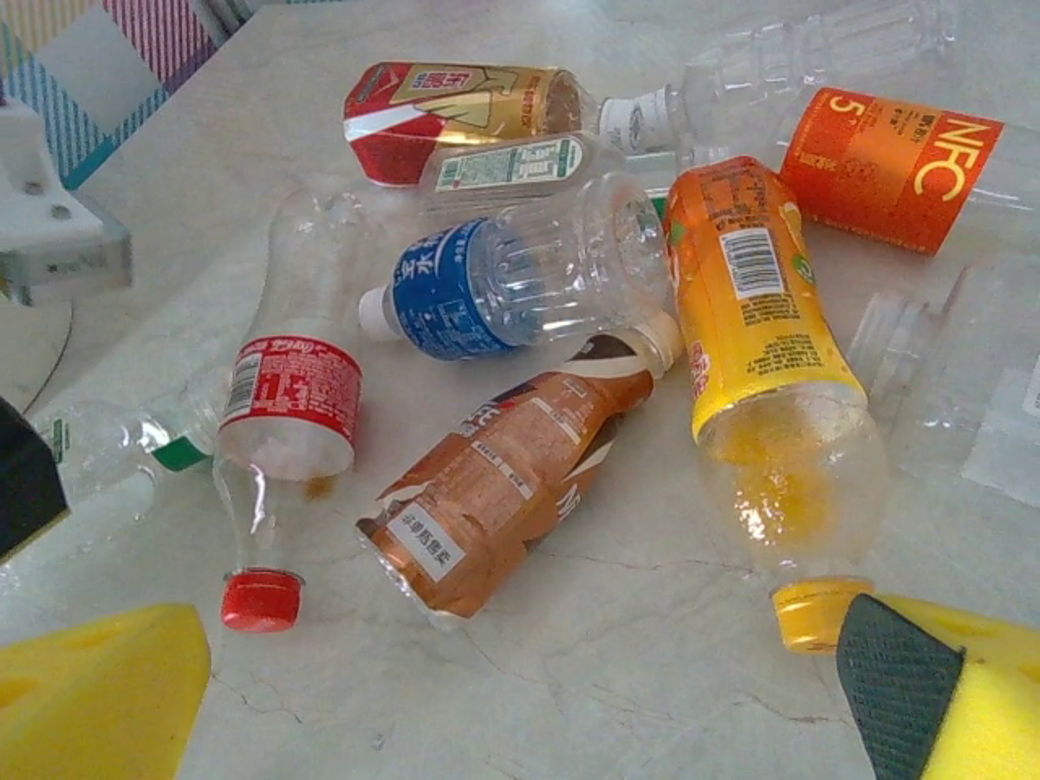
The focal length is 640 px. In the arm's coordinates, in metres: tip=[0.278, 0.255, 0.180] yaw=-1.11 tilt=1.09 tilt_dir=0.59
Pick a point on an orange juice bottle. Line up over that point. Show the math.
Orange juice bottle: at (764, 359)
Going straight down, the gripper lands at: (636, 755)
Offset right in the image ≈ 0.065 m
Offset up in the image ≈ 0.116 m
Image right, in the arm's axes = (cos(yaw), sin(yaw)) = (cos(-1.11), sin(-1.11)) = (0.445, -0.896)
Image up, in the arm's axes = (-sin(yaw), cos(yaw)) = (0.896, 0.445)
Move = offset right × image right + offset up × image up = 0.065 × (0.445, -0.896) + 0.116 × (0.896, 0.445) = (0.133, -0.007) m
Target = tip + move = (0.278, 0.255) + (0.133, -0.007) = (0.411, 0.248) m
Length of the move = √(0.133² + (-0.007)²) = 0.133 m
Lined up before the move (within 0.02 m)? 0.133 ≥ 0.02, so no
